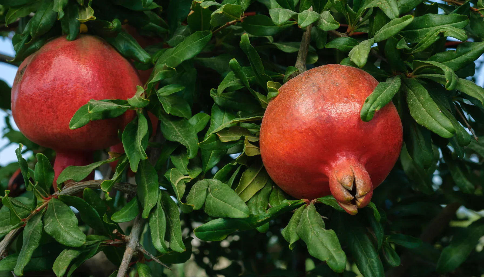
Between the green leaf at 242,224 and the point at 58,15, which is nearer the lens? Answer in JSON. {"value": "green leaf at 242,224"}
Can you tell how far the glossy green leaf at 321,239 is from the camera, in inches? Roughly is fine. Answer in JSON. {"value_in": 14}
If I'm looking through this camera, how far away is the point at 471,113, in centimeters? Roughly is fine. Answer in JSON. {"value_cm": 46}
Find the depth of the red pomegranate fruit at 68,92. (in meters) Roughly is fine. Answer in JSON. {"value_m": 0.43}
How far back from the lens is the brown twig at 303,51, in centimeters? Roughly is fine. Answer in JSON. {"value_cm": 43}
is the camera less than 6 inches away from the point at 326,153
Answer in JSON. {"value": false}
